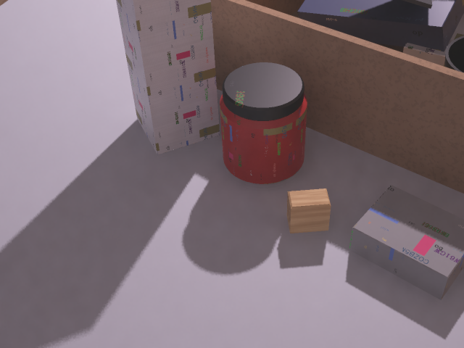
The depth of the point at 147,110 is sixty-four centimetres.
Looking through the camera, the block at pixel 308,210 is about fifty-six centimetres away.
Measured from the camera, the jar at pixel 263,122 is fifty-seven centimetres away.
